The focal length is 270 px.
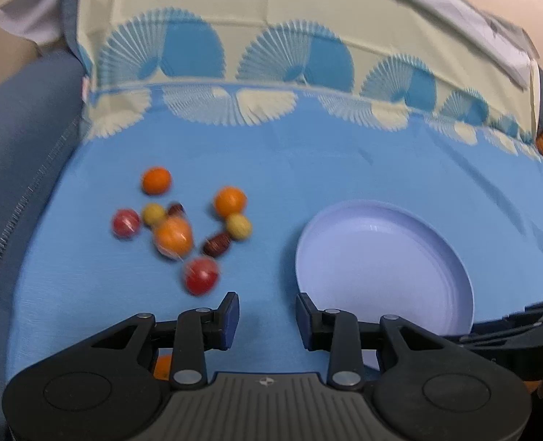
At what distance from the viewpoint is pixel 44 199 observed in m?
0.269

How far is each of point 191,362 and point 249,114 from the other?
469mm

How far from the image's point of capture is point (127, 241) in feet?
0.826

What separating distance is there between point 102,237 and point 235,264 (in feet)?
0.494

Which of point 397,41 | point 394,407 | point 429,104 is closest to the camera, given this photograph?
point 394,407

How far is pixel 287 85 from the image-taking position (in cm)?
54.2

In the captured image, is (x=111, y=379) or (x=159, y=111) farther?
(x=159, y=111)

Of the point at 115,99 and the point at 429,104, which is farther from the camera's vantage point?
the point at 429,104

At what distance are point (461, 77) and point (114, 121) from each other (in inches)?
36.93

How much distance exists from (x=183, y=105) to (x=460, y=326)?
0.553 m

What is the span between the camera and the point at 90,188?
0.973 ft

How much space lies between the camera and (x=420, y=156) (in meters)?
0.456

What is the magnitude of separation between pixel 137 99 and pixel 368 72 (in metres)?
0.528

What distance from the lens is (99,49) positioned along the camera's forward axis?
370mm

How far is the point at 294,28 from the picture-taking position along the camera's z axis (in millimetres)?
465

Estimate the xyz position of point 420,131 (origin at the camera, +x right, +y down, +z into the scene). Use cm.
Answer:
(34.9, -21.3, 54.0)

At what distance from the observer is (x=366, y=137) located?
46.8cm

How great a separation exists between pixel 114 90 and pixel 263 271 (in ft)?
1.538

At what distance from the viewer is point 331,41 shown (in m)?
0.498

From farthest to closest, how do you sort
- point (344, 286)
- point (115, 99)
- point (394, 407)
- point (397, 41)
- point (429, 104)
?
point (429, 104) > point (397, 41) > point (115, 99) > point (344, 286) > point (394, 407)

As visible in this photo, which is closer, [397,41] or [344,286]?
[344,286]

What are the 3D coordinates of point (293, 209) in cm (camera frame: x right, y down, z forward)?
(2.5, -1.3, 31.5)

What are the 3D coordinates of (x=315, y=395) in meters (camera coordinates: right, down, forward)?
(0.010, 0.040, 0.052)
